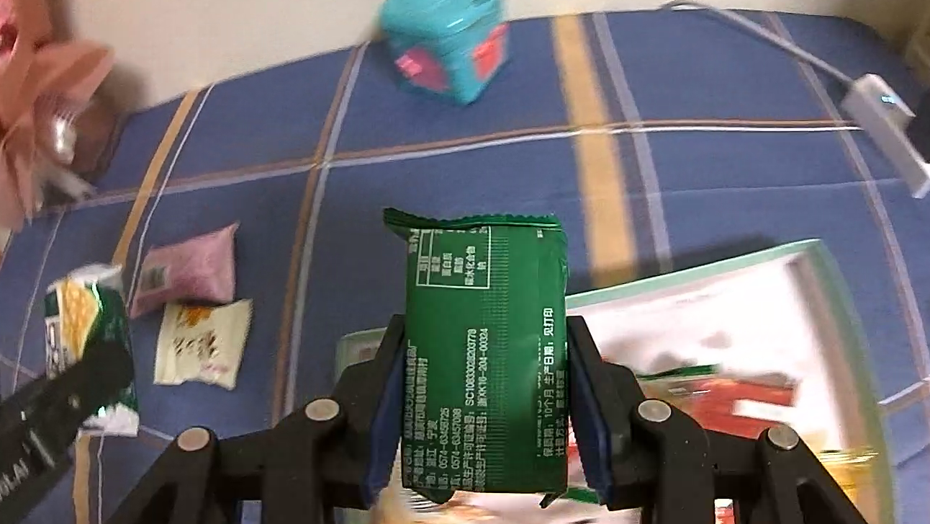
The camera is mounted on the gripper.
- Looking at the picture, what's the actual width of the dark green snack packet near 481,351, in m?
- Looks like 0.039 metres.
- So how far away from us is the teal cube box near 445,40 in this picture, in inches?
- Around 11.6 inches.
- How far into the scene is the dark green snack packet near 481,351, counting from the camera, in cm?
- I'd estimate 10.0 centimetres.
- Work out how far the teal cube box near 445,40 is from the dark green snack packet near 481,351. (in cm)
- About 24.6 centimetres, straight-line.
